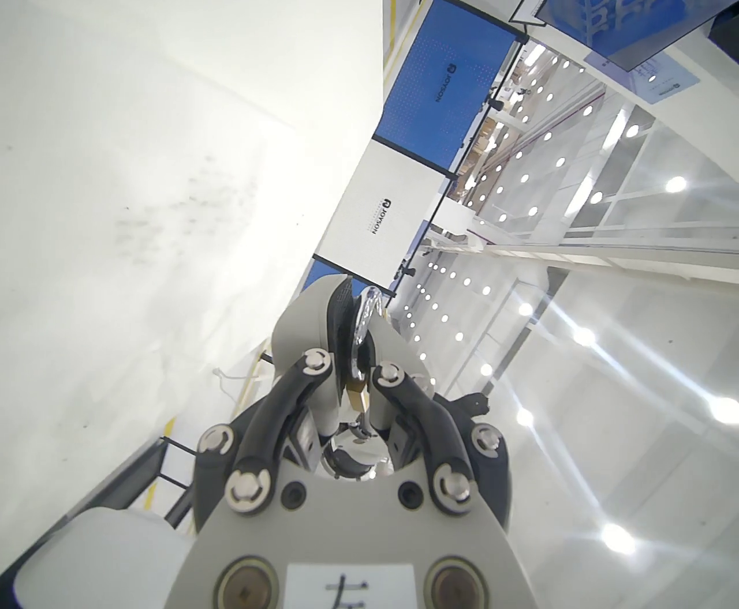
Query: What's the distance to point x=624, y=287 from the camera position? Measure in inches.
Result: 252.9 inches
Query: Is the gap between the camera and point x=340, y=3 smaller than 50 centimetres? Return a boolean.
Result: true
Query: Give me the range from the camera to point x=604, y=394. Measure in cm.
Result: 604.8 centimetres
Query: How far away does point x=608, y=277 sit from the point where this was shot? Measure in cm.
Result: 686.7 centimetres
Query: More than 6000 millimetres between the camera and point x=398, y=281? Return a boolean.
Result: false
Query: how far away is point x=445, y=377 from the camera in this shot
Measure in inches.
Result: 397.1 inches
